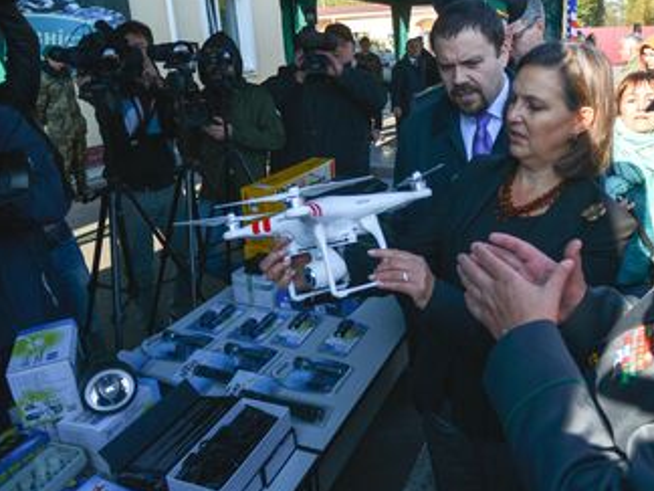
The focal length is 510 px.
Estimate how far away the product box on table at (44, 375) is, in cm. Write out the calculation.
Edge pixels: (47, 323), (47, 431)
Physical size ≈ 35.6 cm
Size in pixels = 431 − 323 = 108 px
Distance = focal length × physical size / size in pixels = 510 × 35.6 / 108 = 168.1 cm
